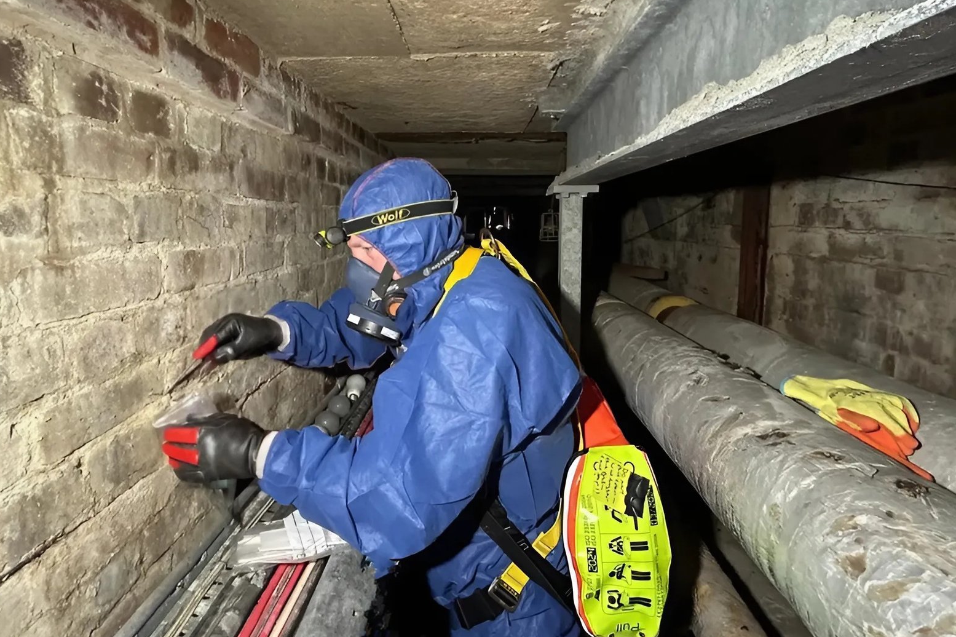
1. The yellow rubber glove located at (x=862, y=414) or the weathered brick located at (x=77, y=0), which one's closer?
The weathered brick
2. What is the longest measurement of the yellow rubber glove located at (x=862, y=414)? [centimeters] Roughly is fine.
25 cm
